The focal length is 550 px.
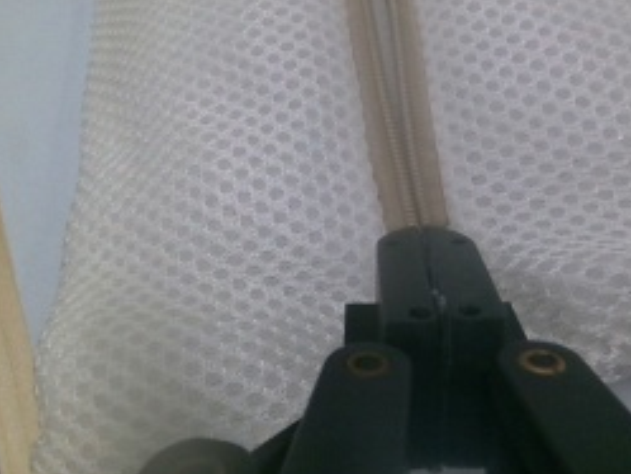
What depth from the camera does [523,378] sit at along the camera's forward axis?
0.062 meters

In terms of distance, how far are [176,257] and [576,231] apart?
2.85 inches

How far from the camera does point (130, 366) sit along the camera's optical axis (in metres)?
0.094

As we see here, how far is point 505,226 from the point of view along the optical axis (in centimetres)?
9.7

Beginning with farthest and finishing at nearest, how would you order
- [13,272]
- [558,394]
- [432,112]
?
[13,272], [432,112], [558,394]

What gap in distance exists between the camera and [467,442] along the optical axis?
7.4 cm

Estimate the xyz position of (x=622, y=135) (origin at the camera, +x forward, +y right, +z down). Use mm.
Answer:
(102, 60, -20)

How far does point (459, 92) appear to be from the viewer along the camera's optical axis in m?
0.114

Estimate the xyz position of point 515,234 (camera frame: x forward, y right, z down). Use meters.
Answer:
(0.096, 0.036, 0.000)

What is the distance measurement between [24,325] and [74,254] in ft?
0.178

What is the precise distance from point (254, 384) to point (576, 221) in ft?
0.206

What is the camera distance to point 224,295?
99 mm

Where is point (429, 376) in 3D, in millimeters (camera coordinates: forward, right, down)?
(73, 16, 19)

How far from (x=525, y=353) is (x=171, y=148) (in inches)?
3.30

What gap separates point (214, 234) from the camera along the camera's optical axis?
4.08 inches

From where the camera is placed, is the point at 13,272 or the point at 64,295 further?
the point at 13,272

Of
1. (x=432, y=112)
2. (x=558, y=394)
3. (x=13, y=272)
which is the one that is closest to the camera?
(x=558, y=394)

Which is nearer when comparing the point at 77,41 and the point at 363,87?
the point at 363,87

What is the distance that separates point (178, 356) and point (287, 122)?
52 mm

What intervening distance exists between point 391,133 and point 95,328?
0.215ft

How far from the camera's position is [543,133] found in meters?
0.105

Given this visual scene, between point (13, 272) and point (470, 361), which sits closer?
point (470, 361)

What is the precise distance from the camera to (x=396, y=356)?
0.224 ft
